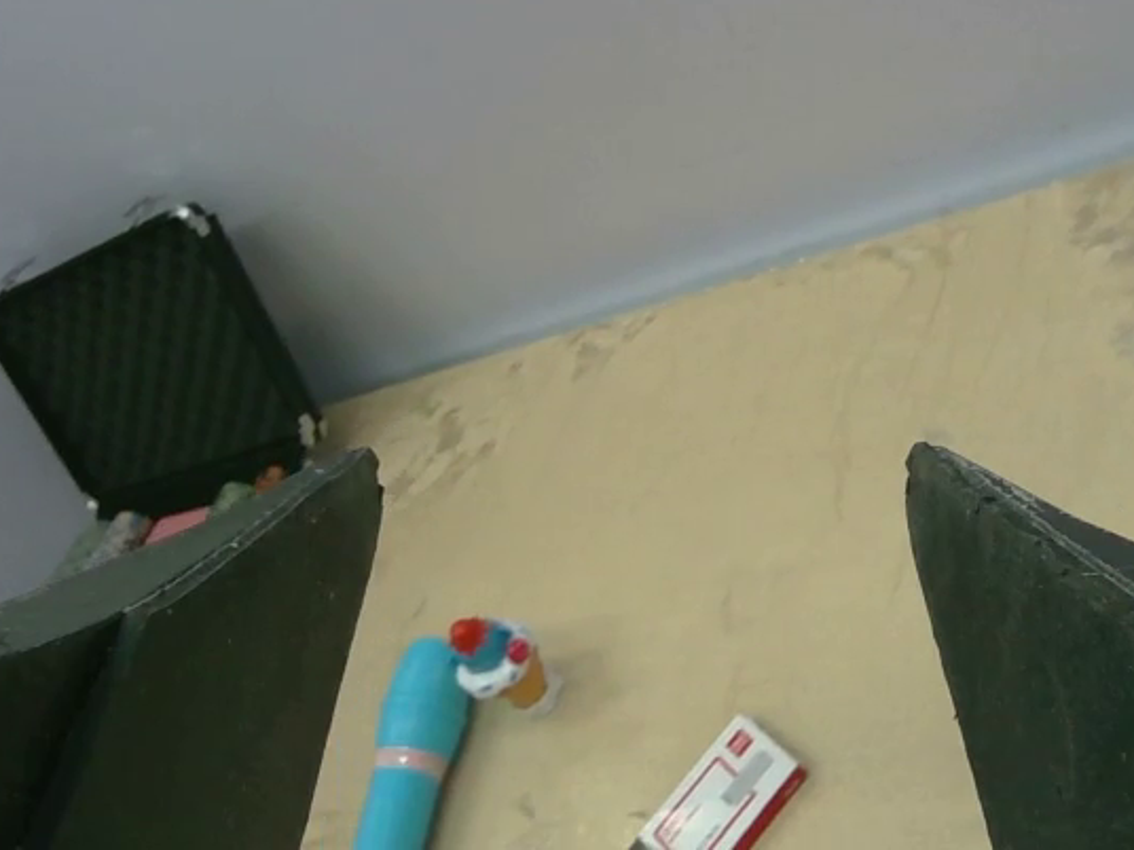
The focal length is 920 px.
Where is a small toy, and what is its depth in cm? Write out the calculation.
Pixel: (500, 669)
Opposite edges: (494, 696), (516, 623)
Size in pixels = √((516 − 494)² + (696 − 623)²) = 76 px
True size ≈ 3.6 cm
Distance = focal length × true size ÷ size in pixels = 920 × 3.6 ÷ 76 = 43.6 cm
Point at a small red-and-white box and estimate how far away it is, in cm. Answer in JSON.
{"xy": [743, 781], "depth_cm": 38.6}
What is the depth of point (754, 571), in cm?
47.3
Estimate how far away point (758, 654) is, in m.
0.438
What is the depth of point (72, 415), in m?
0.809
